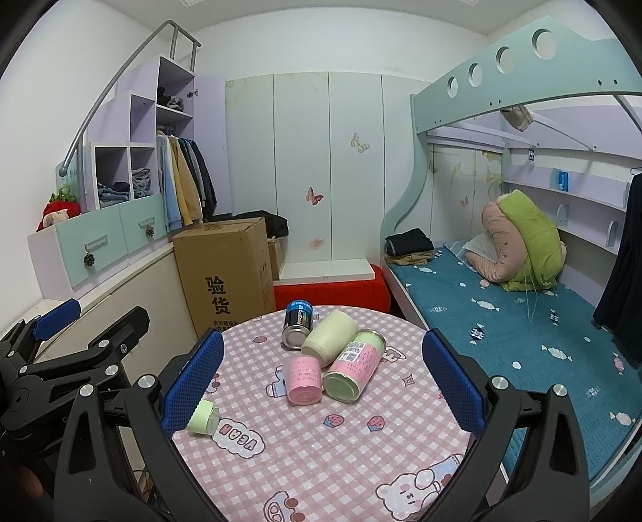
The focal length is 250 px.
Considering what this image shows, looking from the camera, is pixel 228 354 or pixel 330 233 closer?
pixel 228 354

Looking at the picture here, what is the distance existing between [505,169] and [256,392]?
230.8 cm

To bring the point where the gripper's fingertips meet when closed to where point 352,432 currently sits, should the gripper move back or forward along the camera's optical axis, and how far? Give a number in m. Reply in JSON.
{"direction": "forward", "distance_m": 0.174}

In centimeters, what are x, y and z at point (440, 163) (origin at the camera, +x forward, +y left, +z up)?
(162.8, -91.1, 74.6)

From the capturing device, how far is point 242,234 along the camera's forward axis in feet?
3.526

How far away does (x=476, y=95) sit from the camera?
29.31 inches

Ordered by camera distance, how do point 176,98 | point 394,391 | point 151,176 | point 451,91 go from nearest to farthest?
point 394,391 → point 451,91 → point 151,176 → point 176,98

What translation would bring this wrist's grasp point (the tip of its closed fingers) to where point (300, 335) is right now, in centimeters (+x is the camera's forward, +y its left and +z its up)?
(35.5, 4.2, -11.2)

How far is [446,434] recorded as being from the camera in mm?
268

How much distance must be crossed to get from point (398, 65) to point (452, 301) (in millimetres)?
1712

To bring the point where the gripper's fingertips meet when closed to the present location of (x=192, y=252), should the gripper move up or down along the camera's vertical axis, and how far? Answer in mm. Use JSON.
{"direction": "up", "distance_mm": 78}

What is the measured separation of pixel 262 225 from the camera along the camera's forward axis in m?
1.342

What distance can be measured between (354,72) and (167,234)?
166.8cm

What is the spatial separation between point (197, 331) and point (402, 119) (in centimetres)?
197.1

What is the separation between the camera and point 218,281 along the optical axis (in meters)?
1.163

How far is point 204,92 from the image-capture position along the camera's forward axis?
1344 mm

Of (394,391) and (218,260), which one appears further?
(218,260)

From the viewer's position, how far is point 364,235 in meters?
1.832

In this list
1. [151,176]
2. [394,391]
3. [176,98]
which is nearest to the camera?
[394,391]

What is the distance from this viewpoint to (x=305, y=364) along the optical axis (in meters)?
0.383

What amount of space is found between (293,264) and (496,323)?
4.650ft

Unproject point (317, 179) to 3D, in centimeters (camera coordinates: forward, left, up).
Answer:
(168.9, 2.2, 57.8)

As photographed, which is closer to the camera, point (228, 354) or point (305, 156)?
point (228, 354)

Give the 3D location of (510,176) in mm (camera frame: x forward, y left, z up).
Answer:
(1565, -1611, 725)

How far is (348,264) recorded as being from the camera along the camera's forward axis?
1799 millimetres

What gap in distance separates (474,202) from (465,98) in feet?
3.599

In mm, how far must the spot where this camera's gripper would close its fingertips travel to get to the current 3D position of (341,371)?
260
